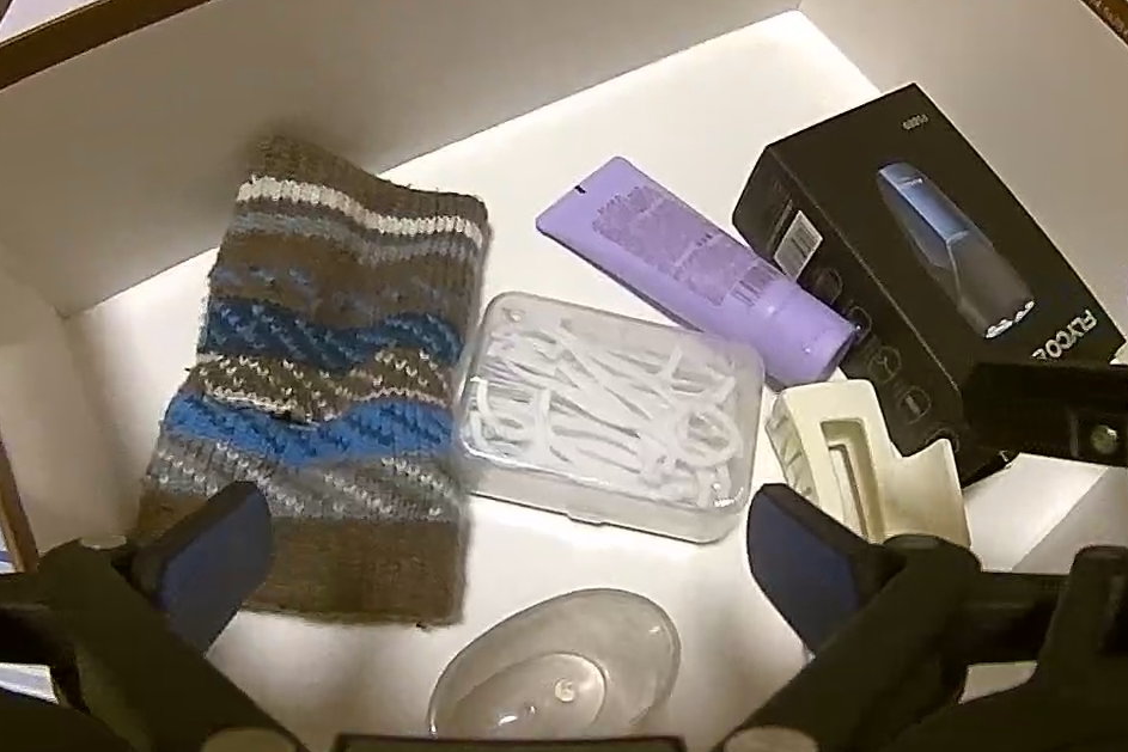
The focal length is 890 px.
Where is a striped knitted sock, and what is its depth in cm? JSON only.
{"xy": [343, 283], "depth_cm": 26.6}
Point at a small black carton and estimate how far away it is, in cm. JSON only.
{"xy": [876, 208], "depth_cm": 27.2}
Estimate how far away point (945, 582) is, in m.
0.09
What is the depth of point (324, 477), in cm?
23.1
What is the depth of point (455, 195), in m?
0.29
